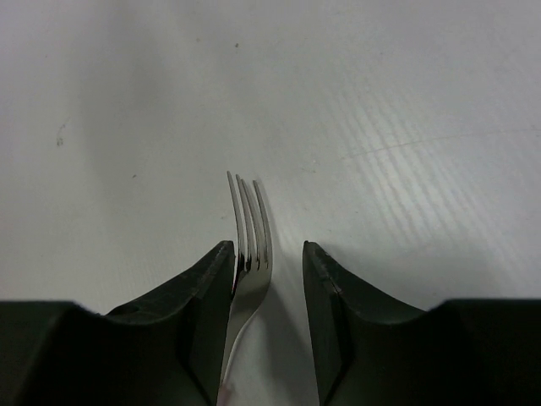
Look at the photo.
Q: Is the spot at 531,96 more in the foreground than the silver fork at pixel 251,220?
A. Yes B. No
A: A
